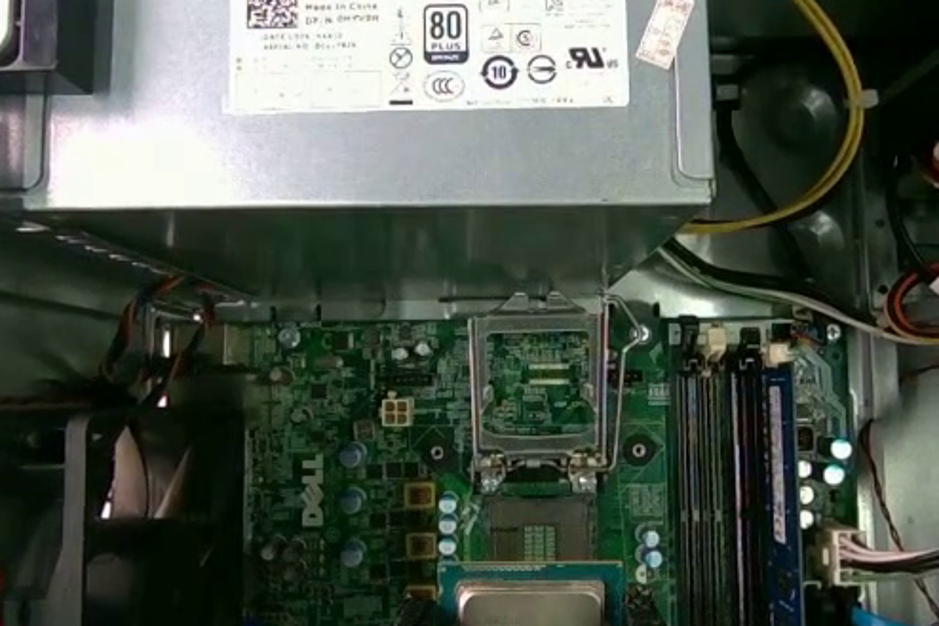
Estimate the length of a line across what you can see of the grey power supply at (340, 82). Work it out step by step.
Physical size ≈ 11.7 cm
Edge pixels: (109, 82), (708, 82)
Size in the image = 708 − 109 = 599 px
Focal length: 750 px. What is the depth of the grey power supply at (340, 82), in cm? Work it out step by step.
Depth = focal length × physical size ÷ size in the image = 750 × 11.7 ÷ 599 = 14.6 cm
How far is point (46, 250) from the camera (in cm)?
17.4
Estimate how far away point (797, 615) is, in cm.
24.7
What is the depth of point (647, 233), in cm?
17.1
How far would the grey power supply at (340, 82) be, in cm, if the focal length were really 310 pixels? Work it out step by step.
Depth = focal length × physical size ÷ size in the image = 310 × 11.7 ÷ 599 = 6.1 cm
